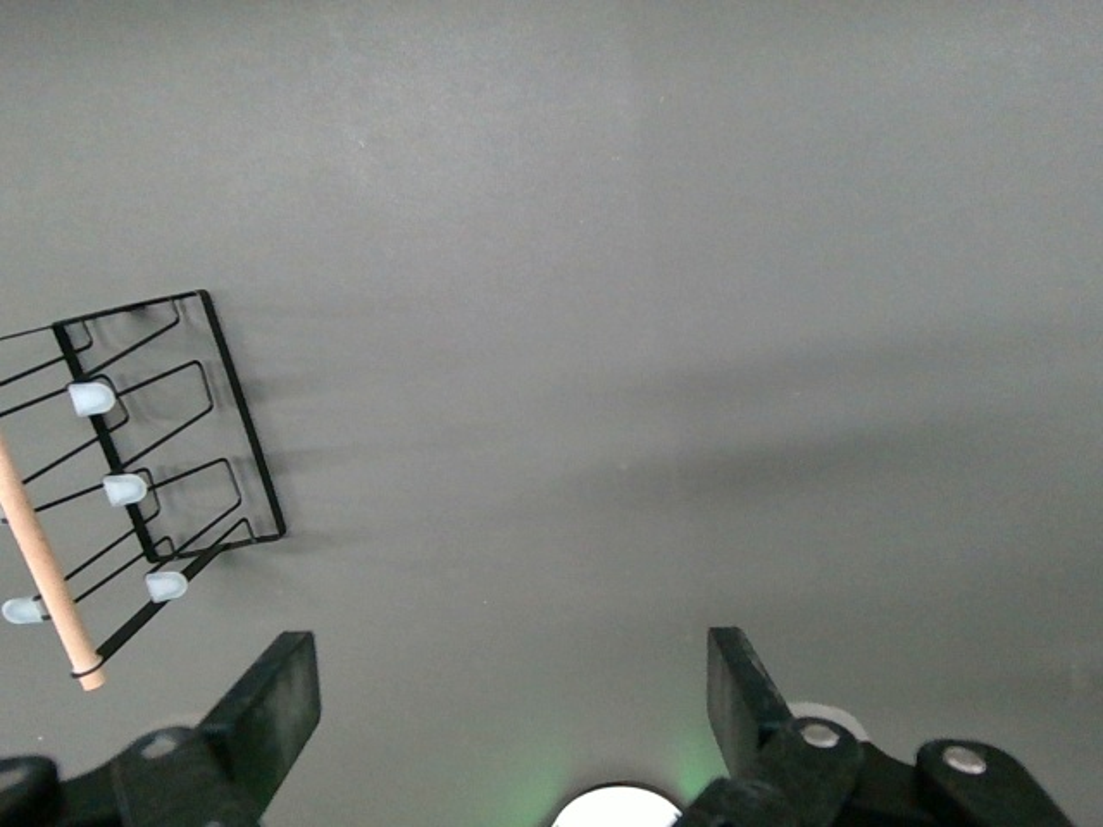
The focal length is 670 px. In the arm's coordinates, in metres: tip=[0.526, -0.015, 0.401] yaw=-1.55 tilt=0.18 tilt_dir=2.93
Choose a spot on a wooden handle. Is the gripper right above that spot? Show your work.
Wooden handle: pixel (18, 507)
Where the gripper would land: (563, 370)
Offset right in the picture ≈ -0.337 m
Offset up in the picture ≈ -0.050 m
Picture right, in the arm's axes = (cos(yaw), sin(yaw)) = (cos(-1.55), sin(-1.55)) = (0.021, -1.000)
Picture up, in the arm's axes = (-sin(yaw), cos(yaw)) = (1.000, 0.021)
Move = offset right × picture right + offset up × picture up = -0.337 × (0.021, -1.000) + (-0.050) × (1.000, 0.021) = (-0.057, 0.336) m
New position = tip + move = (0.526, -0.015) + (-0.057, 0.336) = (0.469, 0.321) m
Length of the move = √((-0.057)² + 0.336²) = 0.341 m
Lined up (within 0.02 m)? 0.341 ≥ 0.02, so no
